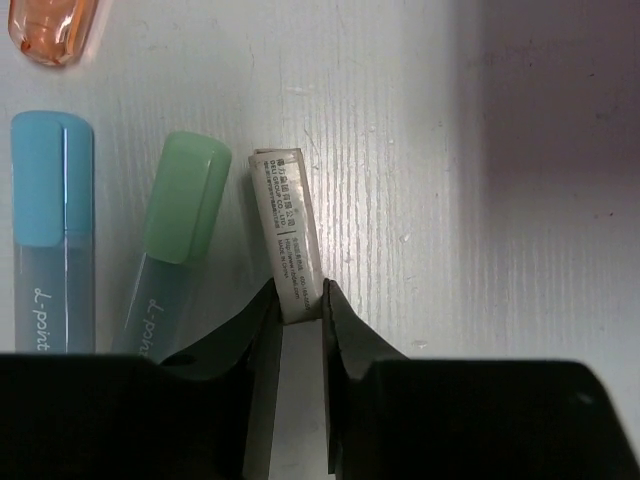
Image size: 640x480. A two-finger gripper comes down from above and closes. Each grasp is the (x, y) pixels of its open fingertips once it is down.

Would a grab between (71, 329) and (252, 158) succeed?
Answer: No

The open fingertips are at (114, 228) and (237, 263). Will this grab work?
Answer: Yes

